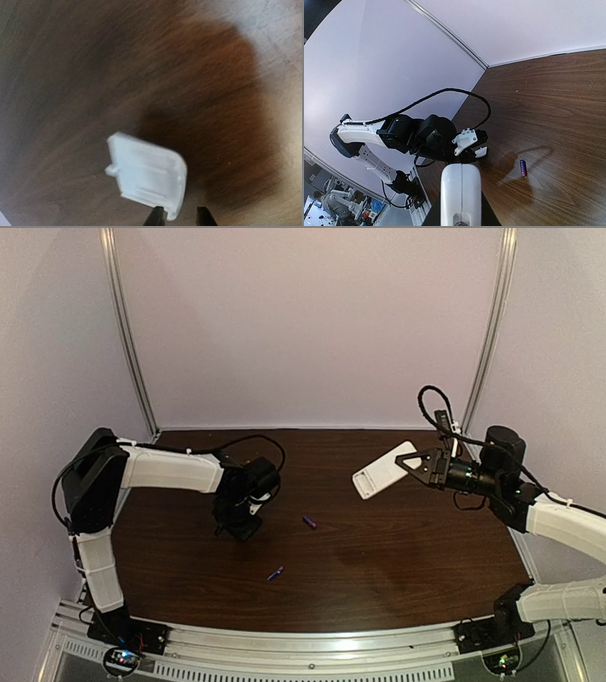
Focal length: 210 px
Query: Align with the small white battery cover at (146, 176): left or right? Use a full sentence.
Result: Relative to the gripper, the small white battery cover at (146, 176) is on the left.
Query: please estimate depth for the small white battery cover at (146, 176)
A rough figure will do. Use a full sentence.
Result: The depth of the small white battery cover at (146, 176) is 4in.
